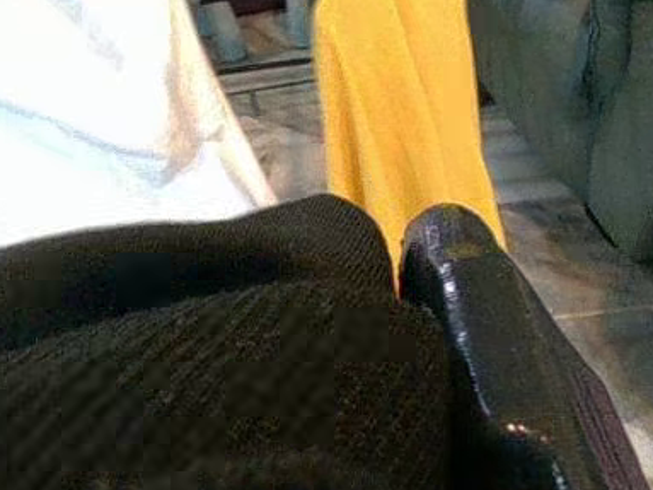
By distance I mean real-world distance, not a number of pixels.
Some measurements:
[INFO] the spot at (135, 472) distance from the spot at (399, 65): 57.0 cm
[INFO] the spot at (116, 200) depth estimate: 77.6 cm
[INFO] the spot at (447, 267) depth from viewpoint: 7.9 cm
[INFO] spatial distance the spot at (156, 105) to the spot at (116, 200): 11.6 cm
